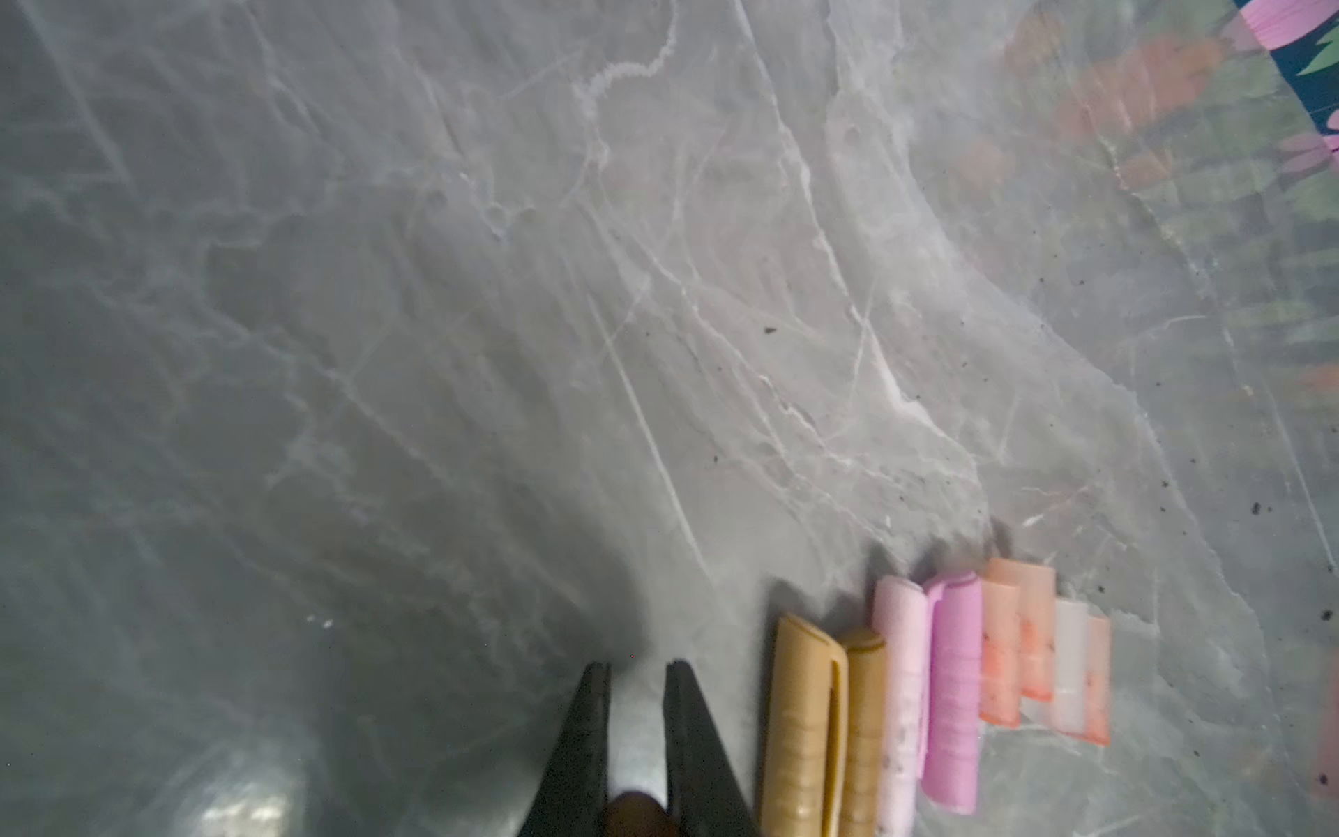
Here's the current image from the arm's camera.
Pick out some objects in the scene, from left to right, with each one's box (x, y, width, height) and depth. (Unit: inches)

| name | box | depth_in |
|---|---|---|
| yellow plastic clip | [839, 628, 49, 209] | 4.5 |
| pink plastic clip | [872, 576, 58, 261] | 4.7 |
| pink plastic clip | [921, 572, 62, 242] | 4.9 |

